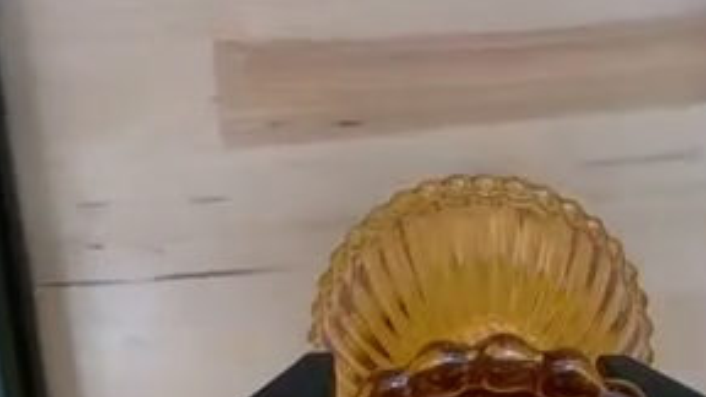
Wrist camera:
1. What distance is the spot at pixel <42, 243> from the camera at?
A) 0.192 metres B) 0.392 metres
A
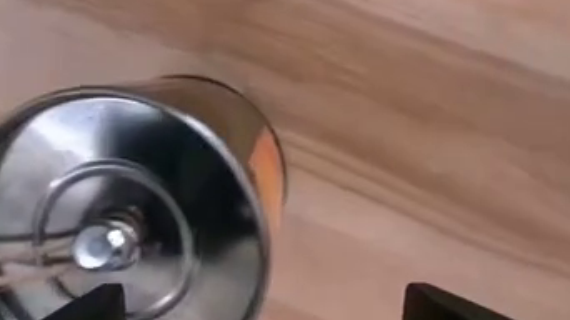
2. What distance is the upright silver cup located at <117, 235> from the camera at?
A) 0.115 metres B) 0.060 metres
A
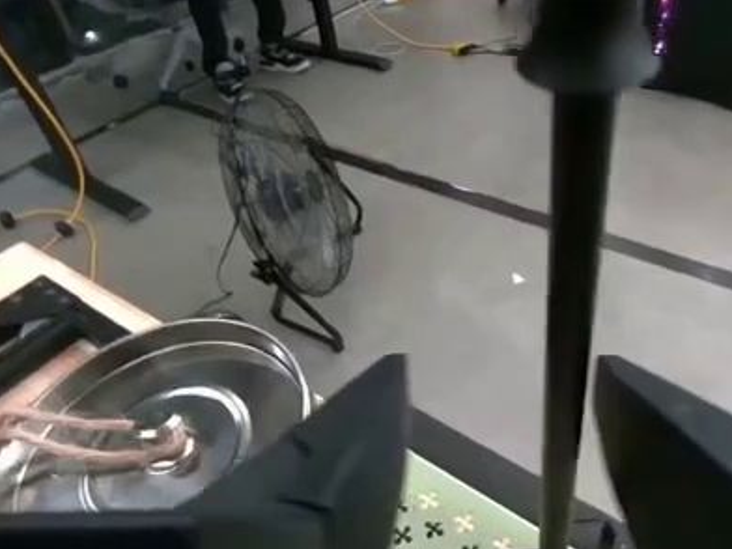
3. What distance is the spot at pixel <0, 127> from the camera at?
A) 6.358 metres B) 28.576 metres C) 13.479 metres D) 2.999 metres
D
